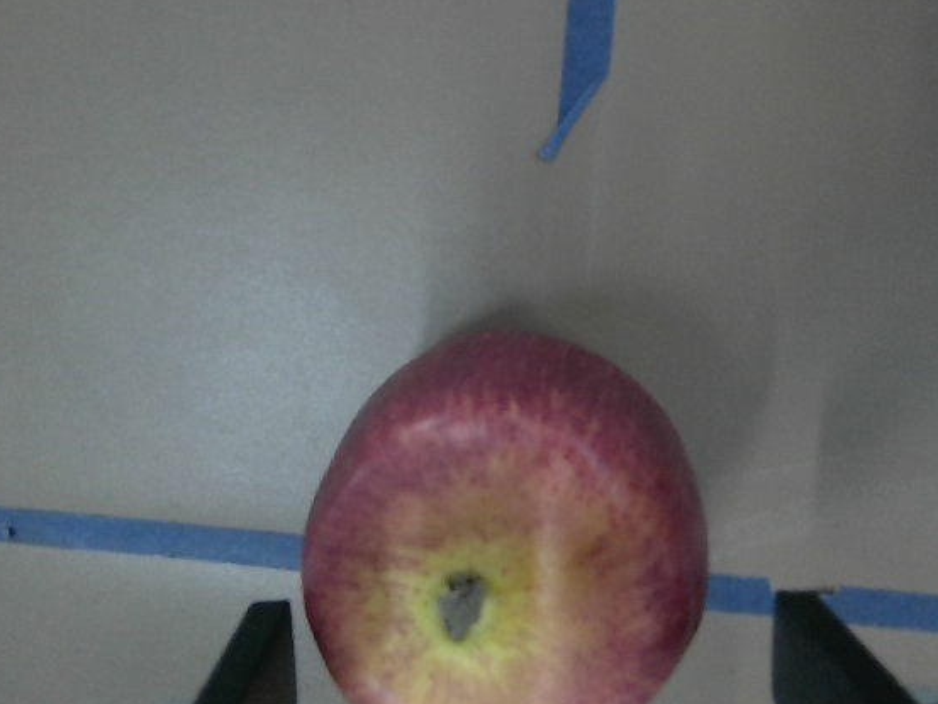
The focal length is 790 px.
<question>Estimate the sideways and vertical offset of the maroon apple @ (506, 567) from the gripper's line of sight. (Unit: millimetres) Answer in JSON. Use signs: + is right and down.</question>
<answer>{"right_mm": -6, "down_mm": -25}</answer>
